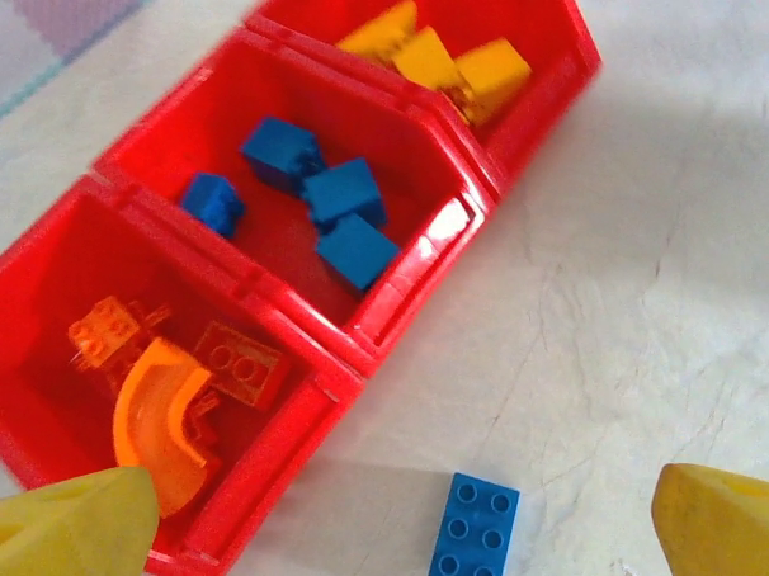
(1) Distance and direction, both horizontal and vertical, from the gripper's aim to the blue lego located at (470, 557) in centimetres? Roughly is fine. Answer in a sentence.
Solution: You point straight at the blue lego located at (470, 557) after moving 3 cm right and 13 cm down.
(2) Distance and direction, both horizontal and vertical, from the gripper's aim to the small blue brick located at (281, 151) in centimetres? Roughly is fine. Answer in a sentence.
Solution: You point straight at the small blue brick located at (281, 151) after moving 7 cm left and 2 cm up.
(3) To center the gripper on the orange plastic brick located at (249, 368), go left or right? Answer in a sentence.
Solution: The orange plastic brick located at (249, 368) is positioned to the gripper's left.
